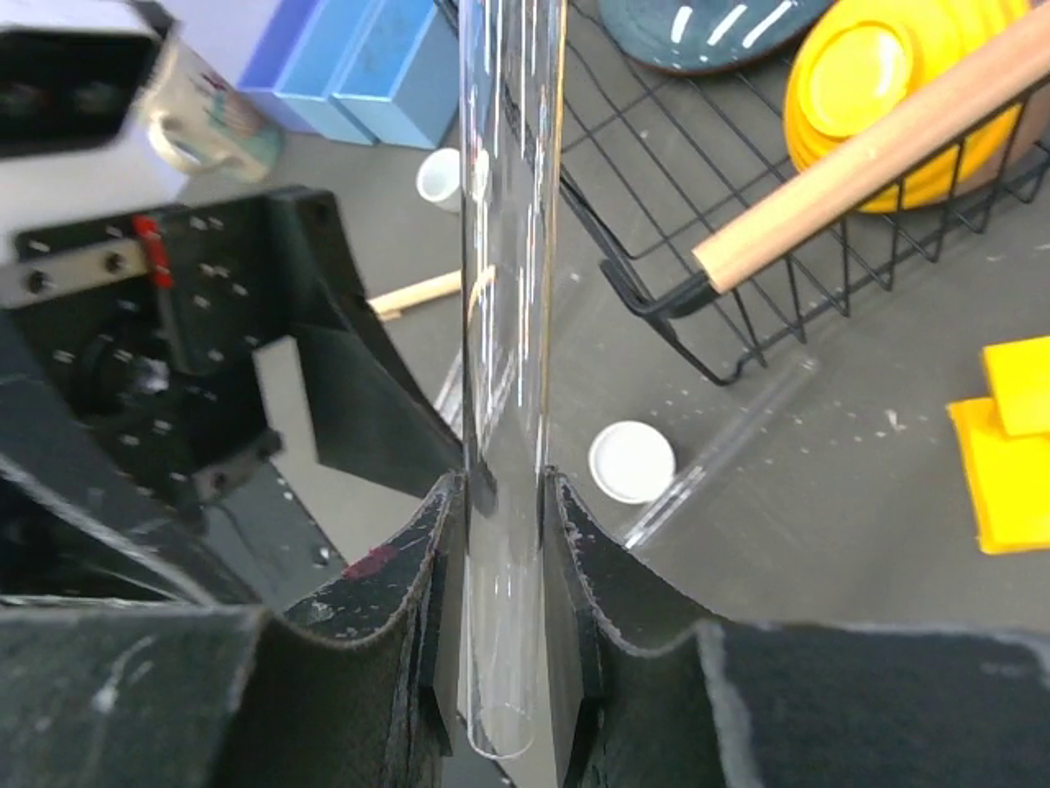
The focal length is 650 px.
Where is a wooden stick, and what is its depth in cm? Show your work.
Location: (935, 115)
Edges: (869, 128), (900, 172)
Apparent size = sqrt((900 - 869)**2 + (172 - 128)**2) = 54 px
True size ~ 1.7 cm
Distance = focal length * true size / apparent size = 650 * 1.7 / 54 = 20.5 cm
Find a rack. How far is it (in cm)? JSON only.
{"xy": [632, 114], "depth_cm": 49.0}
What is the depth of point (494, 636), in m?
0.152
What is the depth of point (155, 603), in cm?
15.0
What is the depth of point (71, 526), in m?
0.152
